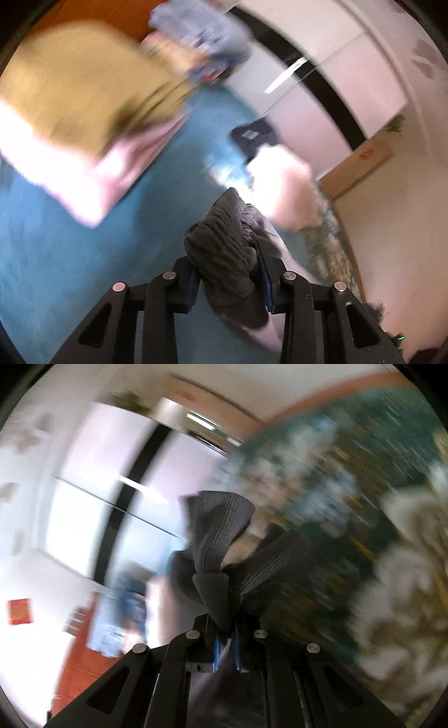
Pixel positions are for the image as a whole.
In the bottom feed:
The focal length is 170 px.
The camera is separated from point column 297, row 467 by 31cm.
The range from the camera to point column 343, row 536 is 17cm.
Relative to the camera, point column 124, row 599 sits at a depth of 126cm.
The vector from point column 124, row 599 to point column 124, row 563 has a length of 71cm.
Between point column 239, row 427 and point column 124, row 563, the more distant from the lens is point column 239, row 427.
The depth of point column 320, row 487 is 24cm.
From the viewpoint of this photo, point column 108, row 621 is 94cm away.
